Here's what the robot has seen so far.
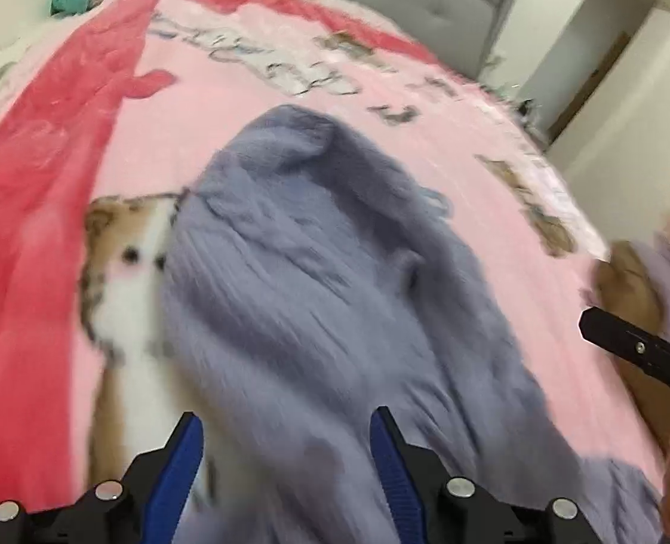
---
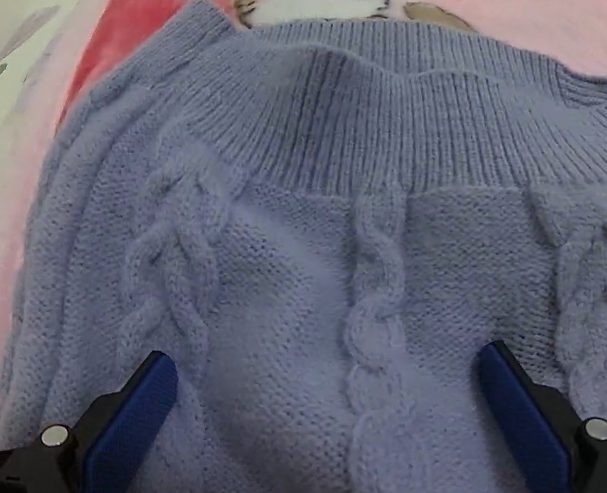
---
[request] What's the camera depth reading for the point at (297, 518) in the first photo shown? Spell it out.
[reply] One hundred twenty-six millimetres
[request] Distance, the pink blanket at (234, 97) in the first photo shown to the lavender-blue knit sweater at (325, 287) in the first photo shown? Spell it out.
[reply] Two hundred eighty-nine millimetres
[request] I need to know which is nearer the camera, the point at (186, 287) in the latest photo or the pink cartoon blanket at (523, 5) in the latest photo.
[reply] The point at (186, 287) in the latest photo
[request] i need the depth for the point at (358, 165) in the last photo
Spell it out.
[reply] One hundred twenty-nine millimetres
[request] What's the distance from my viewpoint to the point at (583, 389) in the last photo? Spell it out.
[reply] Eighty-seven millimetres
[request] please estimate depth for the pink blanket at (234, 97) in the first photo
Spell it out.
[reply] Three hundred seventy-five millimetres
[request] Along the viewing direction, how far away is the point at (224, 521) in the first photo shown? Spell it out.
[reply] One hundred twenty-three millimetres
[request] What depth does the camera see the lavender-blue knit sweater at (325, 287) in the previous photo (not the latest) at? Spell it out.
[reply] Two hundred six millimetres
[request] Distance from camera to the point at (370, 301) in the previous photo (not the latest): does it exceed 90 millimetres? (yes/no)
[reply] Yes
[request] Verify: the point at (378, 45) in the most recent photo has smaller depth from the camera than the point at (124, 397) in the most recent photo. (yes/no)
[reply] No
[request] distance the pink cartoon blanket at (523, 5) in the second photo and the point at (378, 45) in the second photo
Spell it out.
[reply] Two hundred sixty-nine millimetres
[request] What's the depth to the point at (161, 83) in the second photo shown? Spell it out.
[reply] One hundred forty-one millimetres
